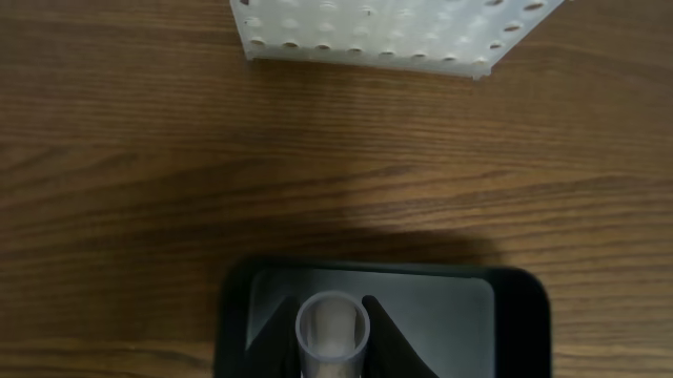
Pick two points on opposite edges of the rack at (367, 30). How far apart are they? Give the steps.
Actual size ≈ 18.2 cm
Edges: (241, 39), (521, 39)
Size in the image = 521 - 241 = 280 px
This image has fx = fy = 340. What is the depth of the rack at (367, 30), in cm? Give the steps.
Depth = focal length · actual size / size in the image = 340 · 18.2 / 280 = 22.1 cm
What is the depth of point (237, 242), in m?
0.226
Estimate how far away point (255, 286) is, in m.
0.220
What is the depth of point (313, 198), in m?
0.235
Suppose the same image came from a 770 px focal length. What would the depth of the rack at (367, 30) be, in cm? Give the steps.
Depth = focal length · actual size / size in the image = 770 · 18.2 / 280 = 50.0 cm
